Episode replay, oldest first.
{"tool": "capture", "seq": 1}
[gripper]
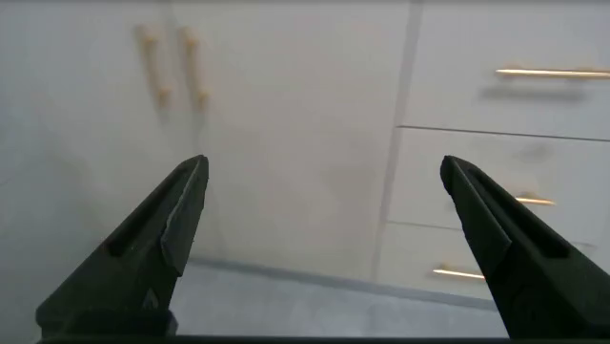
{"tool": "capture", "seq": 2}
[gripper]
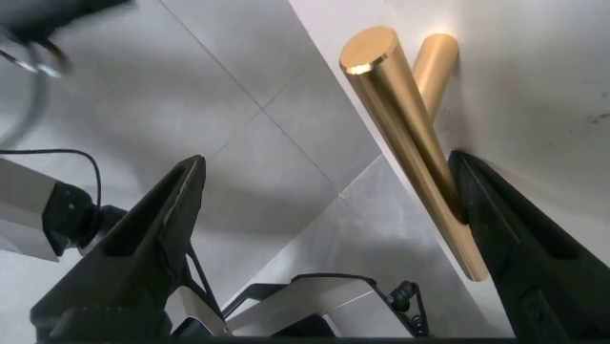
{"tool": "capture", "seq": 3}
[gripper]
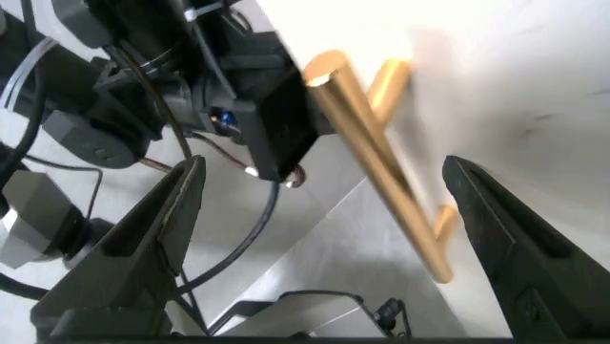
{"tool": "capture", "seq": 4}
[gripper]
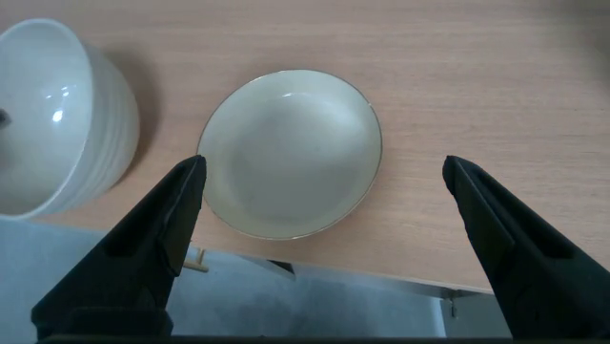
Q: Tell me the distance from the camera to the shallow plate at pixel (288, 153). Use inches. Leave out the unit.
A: 11.0
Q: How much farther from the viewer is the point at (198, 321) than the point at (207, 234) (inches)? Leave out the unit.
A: 28.7
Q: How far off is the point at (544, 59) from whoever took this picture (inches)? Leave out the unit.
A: 11.2
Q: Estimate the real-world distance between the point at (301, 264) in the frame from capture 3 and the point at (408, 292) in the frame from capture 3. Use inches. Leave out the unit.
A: 12.1
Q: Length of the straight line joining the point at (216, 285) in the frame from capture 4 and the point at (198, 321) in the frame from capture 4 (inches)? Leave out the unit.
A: 4.7
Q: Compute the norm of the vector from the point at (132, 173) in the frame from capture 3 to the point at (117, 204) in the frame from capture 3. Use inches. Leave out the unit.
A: 2.8
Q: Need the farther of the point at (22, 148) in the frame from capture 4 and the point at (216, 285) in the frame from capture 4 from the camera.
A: point at (216, 285) in the frame from capture 4
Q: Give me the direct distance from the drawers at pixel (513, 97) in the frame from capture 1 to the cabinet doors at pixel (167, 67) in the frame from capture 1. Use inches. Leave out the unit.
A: 24.4
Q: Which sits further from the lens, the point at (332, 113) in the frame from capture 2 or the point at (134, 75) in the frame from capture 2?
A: point at (332, 113) in the frame from capture 2
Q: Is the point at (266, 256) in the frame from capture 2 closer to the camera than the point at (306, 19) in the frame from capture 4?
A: no
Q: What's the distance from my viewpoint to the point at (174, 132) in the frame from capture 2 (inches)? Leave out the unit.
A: 23.9
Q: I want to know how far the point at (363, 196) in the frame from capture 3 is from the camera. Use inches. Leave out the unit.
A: 35.9
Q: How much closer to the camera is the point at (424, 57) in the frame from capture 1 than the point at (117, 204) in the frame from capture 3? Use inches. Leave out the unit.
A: 4.3
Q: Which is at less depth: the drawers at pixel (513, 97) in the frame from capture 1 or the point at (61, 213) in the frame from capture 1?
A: drawers at pixel (513, 97) in the frame from capture 1
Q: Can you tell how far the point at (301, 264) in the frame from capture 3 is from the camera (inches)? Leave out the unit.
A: 35.4
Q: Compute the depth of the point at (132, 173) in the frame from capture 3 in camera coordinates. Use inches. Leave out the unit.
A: 24.1
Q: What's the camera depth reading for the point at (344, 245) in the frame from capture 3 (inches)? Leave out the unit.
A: 34.3
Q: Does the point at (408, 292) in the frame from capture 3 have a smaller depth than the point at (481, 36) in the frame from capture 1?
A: no
